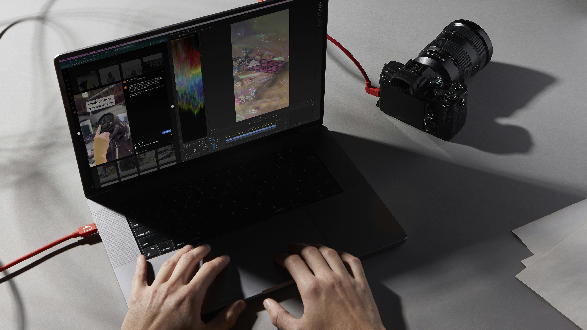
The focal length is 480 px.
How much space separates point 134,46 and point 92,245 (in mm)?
360

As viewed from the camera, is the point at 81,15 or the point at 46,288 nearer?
the point at 46,288

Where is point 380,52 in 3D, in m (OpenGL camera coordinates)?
(0.24, 0.31, -1.33)

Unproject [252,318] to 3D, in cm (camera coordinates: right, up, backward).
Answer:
(-6, -24, -75)

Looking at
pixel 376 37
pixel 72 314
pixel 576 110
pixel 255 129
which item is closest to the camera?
pixel 72 314

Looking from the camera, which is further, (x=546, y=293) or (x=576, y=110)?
(x=576, y=110)

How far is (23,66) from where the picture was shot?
1.25 metres

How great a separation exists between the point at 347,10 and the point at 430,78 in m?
0.50

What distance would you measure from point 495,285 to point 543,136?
1.49 feet

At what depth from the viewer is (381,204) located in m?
0.90

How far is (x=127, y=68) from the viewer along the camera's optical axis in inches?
29.9

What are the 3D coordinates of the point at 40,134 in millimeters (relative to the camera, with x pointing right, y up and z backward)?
(-566, 68, -1079)

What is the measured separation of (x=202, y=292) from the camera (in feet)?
2.36

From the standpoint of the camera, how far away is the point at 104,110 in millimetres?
774

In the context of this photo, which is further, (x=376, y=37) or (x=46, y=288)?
(x=376, y=37)

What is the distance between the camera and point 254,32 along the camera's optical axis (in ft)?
2.71

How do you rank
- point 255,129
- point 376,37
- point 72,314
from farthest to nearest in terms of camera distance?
1. point 376,37
2. point 255,129
3. point 72,314

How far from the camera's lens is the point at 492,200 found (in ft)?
3.10

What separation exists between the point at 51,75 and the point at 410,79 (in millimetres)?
886

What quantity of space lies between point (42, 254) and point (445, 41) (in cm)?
97

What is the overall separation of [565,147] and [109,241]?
3.14 feet

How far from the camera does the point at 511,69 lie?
126cm

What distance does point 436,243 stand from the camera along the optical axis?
0.87m
